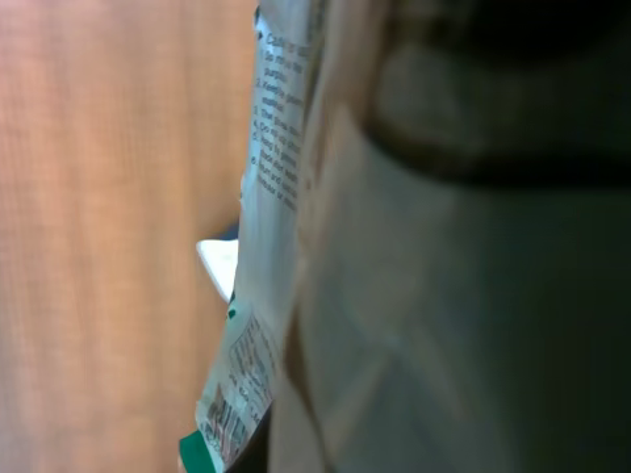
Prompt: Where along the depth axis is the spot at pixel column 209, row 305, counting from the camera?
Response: 43.1 cm

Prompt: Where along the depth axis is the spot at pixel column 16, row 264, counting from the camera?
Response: 29.7 cm

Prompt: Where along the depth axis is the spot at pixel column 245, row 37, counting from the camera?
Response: 40.2 cm

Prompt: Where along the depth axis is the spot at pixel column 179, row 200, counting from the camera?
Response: 38.3 cm

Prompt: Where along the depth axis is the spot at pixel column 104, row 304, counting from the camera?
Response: 34.9 cm

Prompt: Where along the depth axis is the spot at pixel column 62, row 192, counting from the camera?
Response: 31.0 cm

